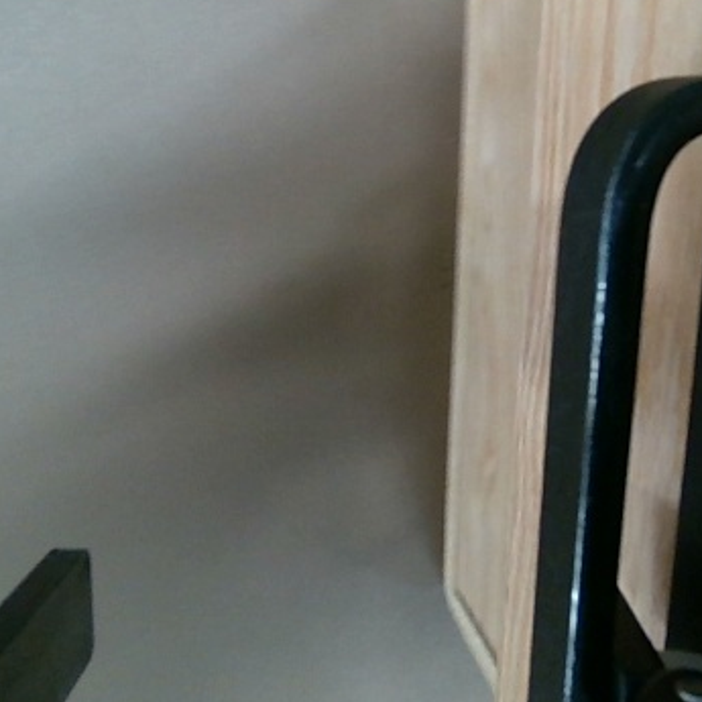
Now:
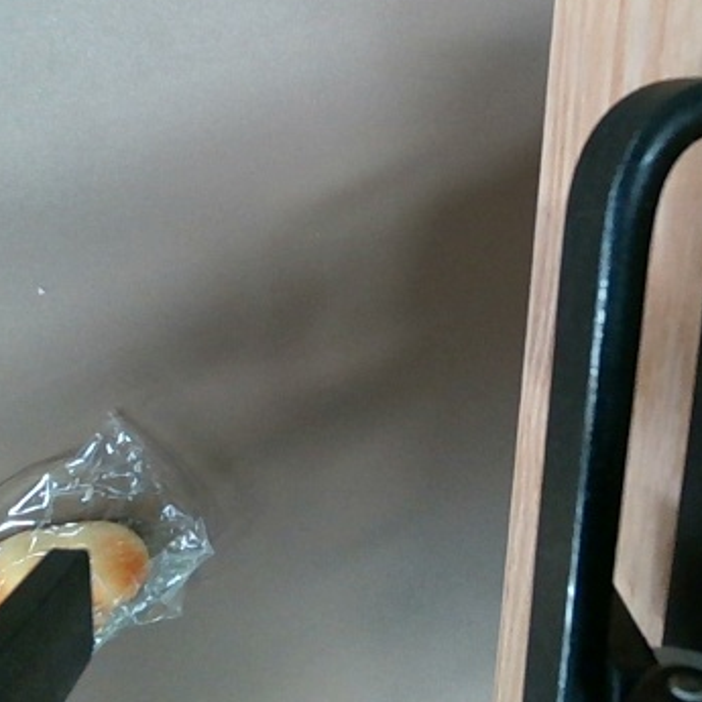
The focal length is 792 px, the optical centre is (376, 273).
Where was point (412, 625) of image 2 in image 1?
hidden
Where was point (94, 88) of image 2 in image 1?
out of view
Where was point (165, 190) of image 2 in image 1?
out of view
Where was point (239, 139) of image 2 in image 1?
out of view
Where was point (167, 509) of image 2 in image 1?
out of view
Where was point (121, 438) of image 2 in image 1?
out of view
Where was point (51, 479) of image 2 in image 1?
out of view
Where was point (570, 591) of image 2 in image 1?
on the gripper
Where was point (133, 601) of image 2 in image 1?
out of view
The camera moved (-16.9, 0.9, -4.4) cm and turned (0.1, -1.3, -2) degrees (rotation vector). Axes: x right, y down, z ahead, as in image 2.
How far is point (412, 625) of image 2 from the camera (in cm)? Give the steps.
In image 1: hidden, so can't triangulate
Estimated depth ≈ 41.1 cm
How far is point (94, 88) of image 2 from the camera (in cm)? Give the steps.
In image 1: out of view, so can't triangulate
Estimated depth ≈ 31.5 cm
